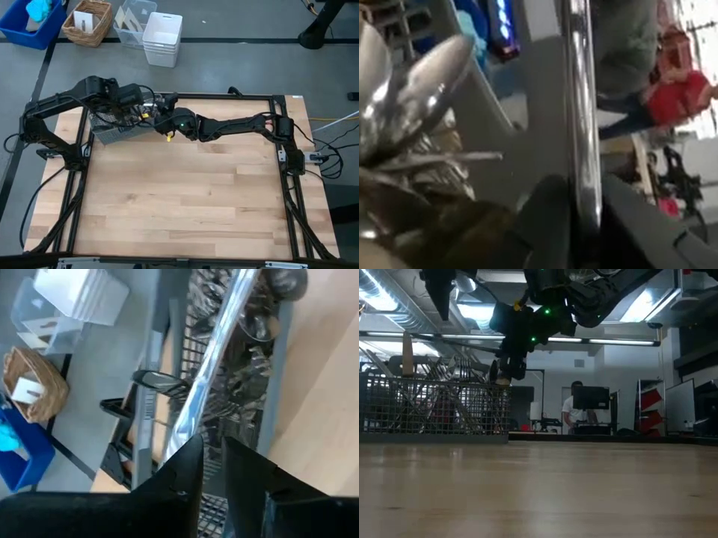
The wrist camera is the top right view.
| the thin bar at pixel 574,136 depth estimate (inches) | 4 |
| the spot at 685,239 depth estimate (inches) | 3 |
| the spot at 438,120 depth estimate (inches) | 6 |
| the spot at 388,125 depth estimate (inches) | 5 |
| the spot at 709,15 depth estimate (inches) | 142 |
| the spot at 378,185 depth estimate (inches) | 5 |
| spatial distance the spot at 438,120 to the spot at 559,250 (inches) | 4 |
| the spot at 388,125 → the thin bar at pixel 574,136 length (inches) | 3 |
